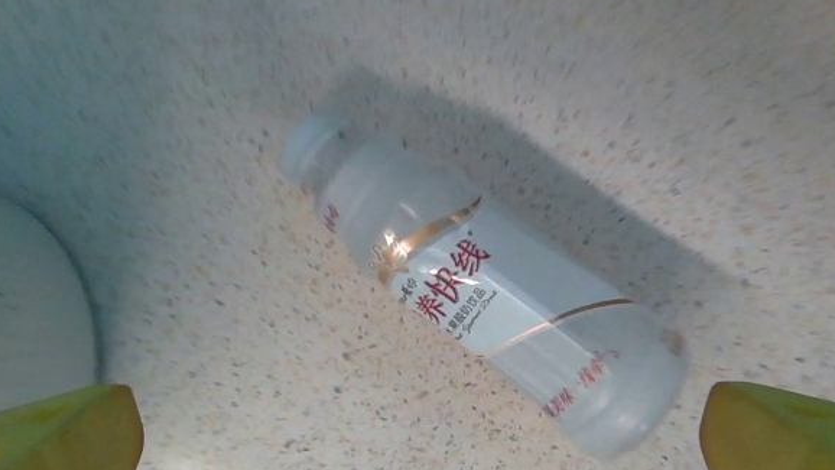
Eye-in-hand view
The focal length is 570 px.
**What side-to-side motion aligns the claw with the bottle at 593,356, in inches? Use signs: + is right.**
2.7

**Work out how far the bottle at 593,356 is from the camera's viewpoint. [inches]**
8.7

